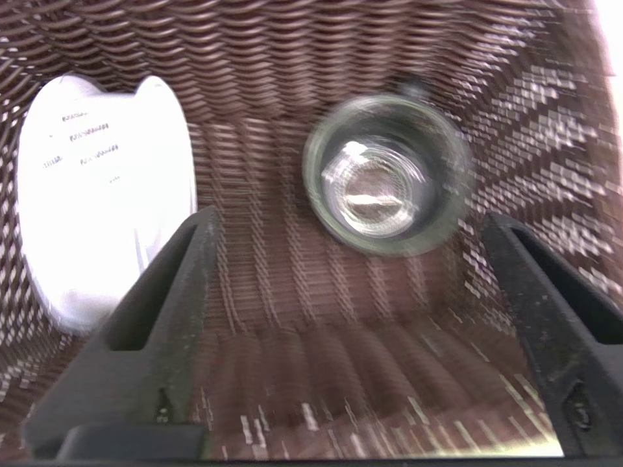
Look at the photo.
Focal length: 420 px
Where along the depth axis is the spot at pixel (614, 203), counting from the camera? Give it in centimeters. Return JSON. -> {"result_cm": 15.7}
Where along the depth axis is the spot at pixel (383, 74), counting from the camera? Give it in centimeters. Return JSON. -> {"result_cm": 23.3}
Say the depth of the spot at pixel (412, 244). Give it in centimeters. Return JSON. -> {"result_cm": 24.6}
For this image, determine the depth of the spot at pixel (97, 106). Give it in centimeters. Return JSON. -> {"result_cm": 15.8}
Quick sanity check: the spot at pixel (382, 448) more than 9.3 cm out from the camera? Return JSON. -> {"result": true}
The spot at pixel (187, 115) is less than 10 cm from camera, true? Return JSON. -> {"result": false}
